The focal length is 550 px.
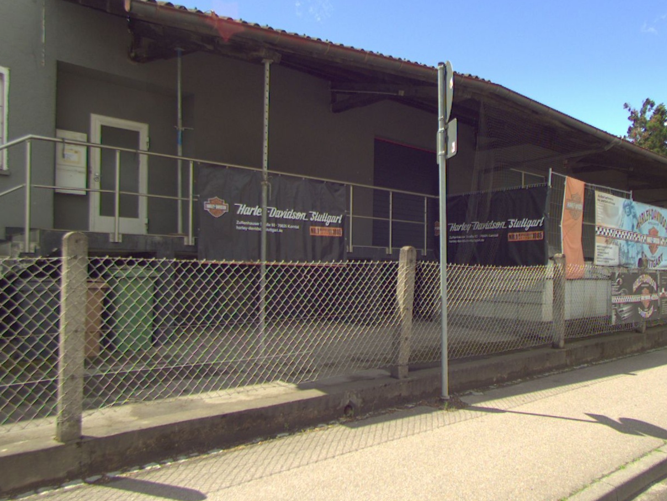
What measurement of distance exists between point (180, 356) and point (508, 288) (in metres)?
5.89

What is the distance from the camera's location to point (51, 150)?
8.69 metres

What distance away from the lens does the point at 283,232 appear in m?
8.77

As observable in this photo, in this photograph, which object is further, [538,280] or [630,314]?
[538,280]

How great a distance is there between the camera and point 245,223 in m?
8.29

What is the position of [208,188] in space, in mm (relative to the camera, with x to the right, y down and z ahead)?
(-1784, -855, 8011)

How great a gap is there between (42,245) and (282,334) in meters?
3.58

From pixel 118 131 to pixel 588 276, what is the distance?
940 cm

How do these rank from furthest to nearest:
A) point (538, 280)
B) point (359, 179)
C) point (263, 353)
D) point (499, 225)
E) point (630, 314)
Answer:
point (359, 179) > point (499, 225) > point (538, 280) > point (630, 314) > point (263, 353)

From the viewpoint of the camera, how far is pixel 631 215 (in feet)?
36.9

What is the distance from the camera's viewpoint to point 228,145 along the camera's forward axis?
33.2ft

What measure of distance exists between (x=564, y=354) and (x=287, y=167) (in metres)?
6.14

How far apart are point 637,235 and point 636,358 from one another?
445 centimetres

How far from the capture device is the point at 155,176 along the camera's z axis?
972 centimetres

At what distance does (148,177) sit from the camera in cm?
964

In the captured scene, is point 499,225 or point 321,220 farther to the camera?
point 499,225

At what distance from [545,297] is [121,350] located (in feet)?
21.9

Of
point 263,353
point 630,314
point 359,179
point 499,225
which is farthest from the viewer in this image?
point 359,179

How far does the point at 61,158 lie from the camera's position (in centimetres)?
869

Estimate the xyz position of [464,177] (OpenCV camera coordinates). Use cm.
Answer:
(349, -187, 1448)

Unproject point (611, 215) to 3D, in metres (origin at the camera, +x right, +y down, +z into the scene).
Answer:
(5.57, -0.66, 10.74)

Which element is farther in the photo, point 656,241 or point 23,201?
point 656,241

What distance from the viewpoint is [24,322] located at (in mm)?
6435
